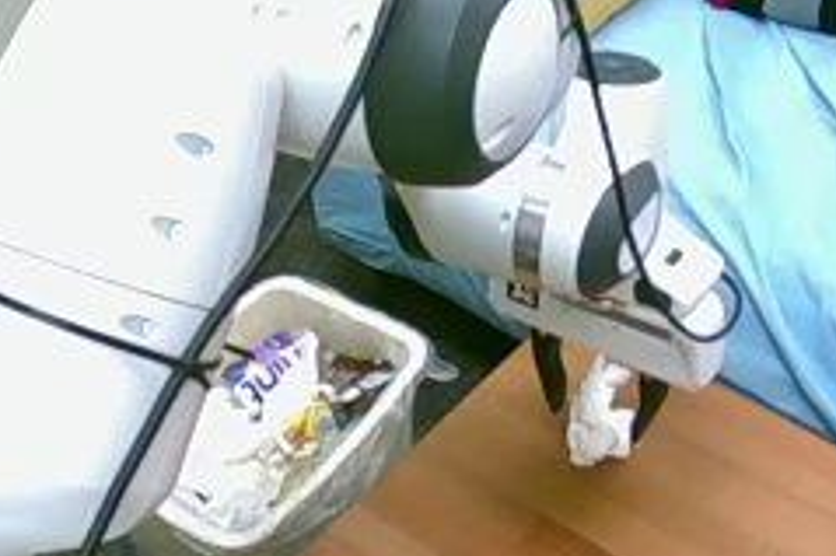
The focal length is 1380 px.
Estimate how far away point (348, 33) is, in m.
0.516
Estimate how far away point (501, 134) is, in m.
0.528
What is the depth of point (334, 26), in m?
0.518
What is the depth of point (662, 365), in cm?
106.9
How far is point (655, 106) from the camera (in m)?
0.944
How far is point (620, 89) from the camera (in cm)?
92.5
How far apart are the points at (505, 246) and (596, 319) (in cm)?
18.9
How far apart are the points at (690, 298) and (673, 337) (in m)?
0.047
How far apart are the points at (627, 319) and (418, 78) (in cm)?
58.3
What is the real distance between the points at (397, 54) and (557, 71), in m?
0.068
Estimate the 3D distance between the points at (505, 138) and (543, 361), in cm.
64.3
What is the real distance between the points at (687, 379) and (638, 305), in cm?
7.4
